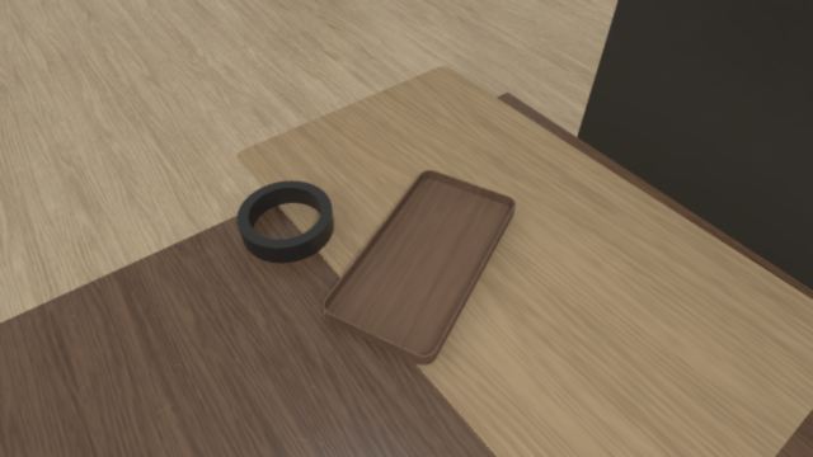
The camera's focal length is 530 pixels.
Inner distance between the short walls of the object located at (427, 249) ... 22.0 cm
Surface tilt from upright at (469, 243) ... 90°
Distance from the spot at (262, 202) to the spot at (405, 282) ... 18.6 cm
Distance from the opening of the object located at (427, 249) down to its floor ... 1.2 cm
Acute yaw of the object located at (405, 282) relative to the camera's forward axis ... 27°
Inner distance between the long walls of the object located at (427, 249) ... 11.2 cm
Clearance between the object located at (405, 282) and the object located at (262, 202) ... 4.4 cm
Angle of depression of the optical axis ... 47°
